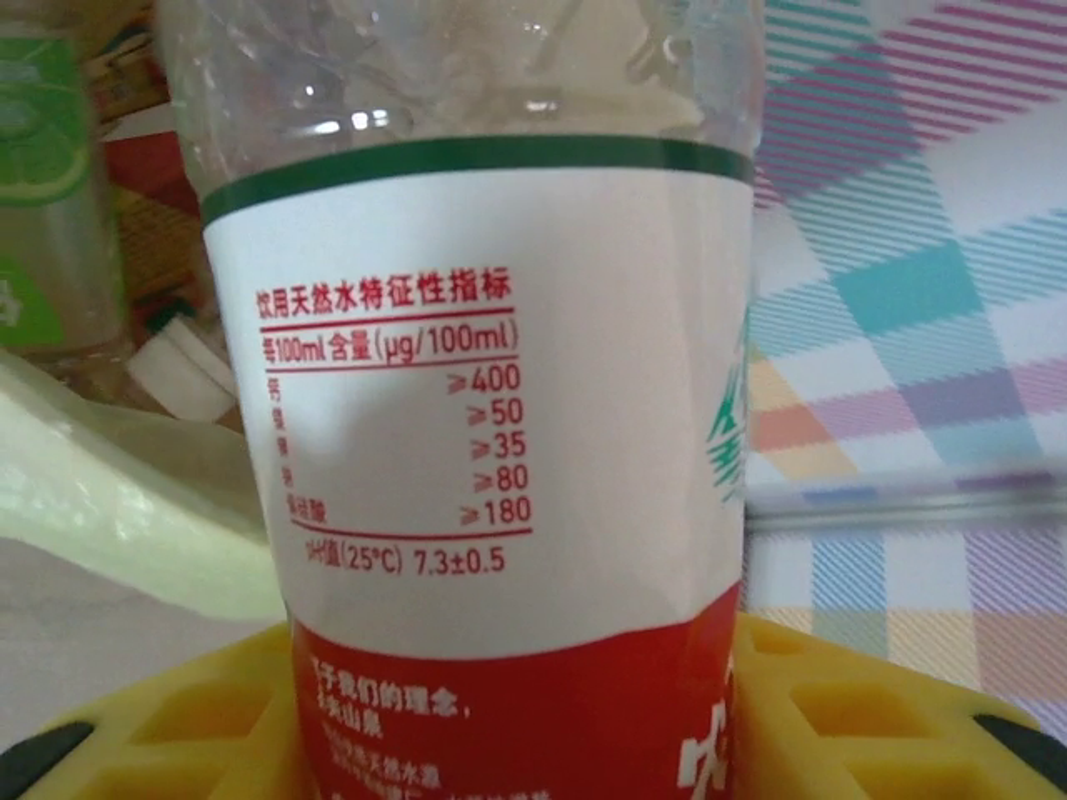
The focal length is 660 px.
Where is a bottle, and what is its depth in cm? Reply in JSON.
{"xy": [479, 204], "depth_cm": 5.5}
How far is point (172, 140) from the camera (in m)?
0.21
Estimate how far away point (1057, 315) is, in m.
0.50
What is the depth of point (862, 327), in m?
0.56
